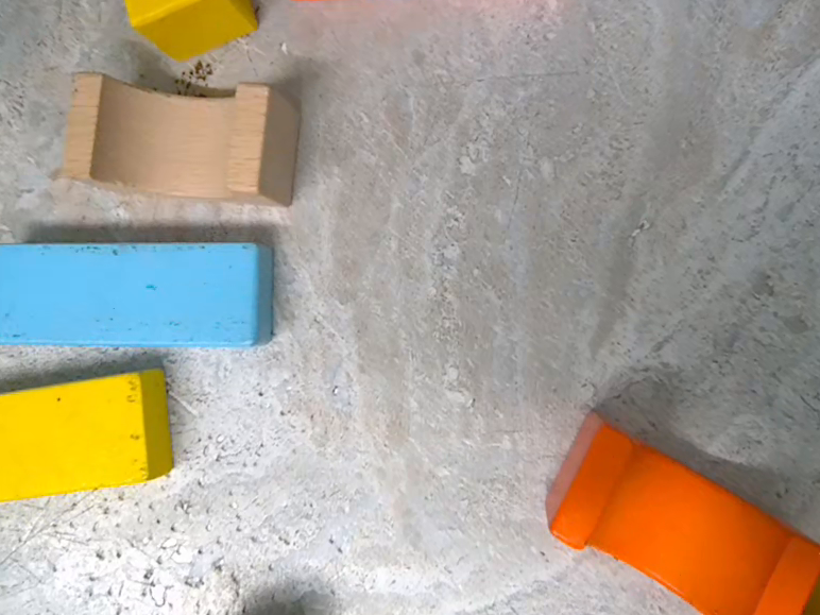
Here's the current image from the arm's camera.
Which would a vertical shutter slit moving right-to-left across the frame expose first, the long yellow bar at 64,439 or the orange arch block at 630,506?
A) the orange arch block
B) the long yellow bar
A
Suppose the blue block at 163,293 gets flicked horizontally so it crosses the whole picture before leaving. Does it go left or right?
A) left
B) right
B
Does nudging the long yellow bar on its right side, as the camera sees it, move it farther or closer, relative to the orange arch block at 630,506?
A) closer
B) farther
B
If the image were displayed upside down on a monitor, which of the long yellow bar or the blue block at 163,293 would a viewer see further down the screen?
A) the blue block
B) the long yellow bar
A
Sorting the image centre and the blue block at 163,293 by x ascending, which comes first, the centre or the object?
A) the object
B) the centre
A
